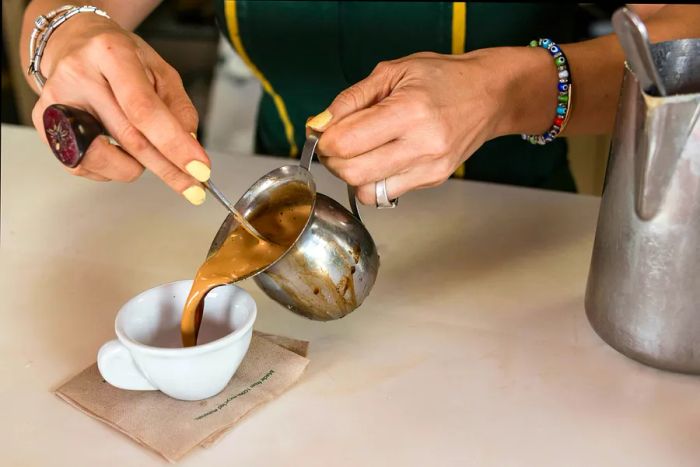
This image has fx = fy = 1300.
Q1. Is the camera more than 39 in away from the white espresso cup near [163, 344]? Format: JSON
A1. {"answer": false}

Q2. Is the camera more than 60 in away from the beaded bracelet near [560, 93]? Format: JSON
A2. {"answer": false}

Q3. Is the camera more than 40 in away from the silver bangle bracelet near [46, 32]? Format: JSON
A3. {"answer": false}

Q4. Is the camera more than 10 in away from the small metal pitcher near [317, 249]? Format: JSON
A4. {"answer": true}

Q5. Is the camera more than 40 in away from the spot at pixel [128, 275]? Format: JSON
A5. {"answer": false}

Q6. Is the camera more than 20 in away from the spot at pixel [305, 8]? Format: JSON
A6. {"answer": true}

